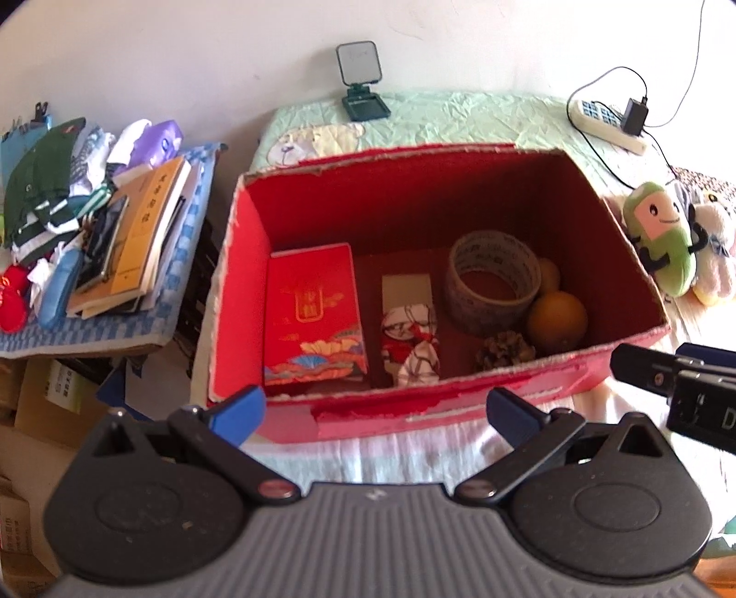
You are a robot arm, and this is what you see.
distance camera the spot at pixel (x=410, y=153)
9.9 in
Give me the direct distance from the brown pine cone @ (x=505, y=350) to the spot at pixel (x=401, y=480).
5.2 in
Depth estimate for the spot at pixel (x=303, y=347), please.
10.2 in
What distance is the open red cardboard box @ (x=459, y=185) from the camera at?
11.2 in
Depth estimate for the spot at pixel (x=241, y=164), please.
26.4 in
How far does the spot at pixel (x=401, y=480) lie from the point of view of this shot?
9.7 in
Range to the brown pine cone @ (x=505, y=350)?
10.1 in
